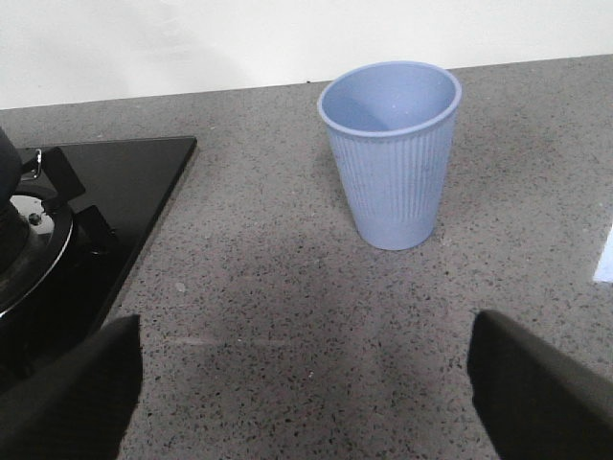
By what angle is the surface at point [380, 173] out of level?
84 degrees

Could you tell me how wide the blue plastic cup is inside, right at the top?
0.076 m

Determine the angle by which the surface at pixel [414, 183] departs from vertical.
9 degrees

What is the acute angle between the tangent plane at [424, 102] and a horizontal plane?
79 degrees

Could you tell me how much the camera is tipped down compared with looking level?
44 degrees

